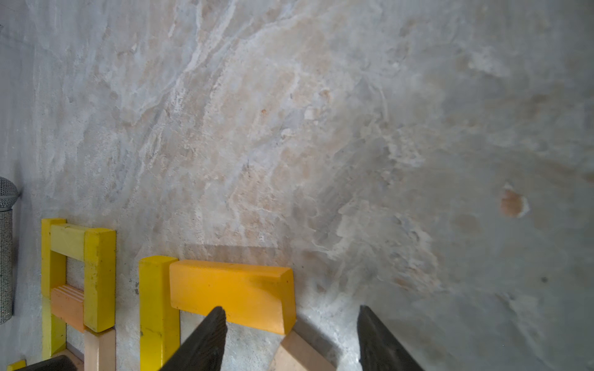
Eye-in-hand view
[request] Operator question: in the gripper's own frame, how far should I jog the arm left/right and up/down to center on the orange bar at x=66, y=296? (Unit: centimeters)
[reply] Move 25.1 cm to the left and 11.1 cm down.
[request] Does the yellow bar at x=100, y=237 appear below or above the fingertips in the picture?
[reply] In the picture, the yellow bar at x=100, y=237 is above the fingertips.
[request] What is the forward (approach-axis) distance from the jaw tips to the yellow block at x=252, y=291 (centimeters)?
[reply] Around 1.9 cm to go.
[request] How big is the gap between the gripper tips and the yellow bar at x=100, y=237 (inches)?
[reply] 8.2 in.
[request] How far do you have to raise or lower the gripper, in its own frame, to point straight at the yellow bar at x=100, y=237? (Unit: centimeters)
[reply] Shift 3.4 cm down.
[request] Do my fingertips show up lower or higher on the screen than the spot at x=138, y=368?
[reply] The fingertips are higher in the frame.
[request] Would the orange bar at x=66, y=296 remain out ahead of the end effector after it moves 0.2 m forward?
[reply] no
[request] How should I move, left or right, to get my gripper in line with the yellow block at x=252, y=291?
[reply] Pretty sure it's left.
